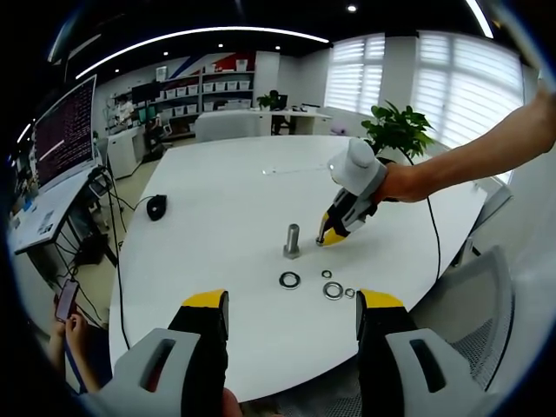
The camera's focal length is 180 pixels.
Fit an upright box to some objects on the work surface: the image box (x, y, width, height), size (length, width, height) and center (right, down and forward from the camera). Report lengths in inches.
- silver metal bolt: [283, 223, 18, 36], [1.1, 0.7, 2.6], [1.0, 2.5, 12.8] in

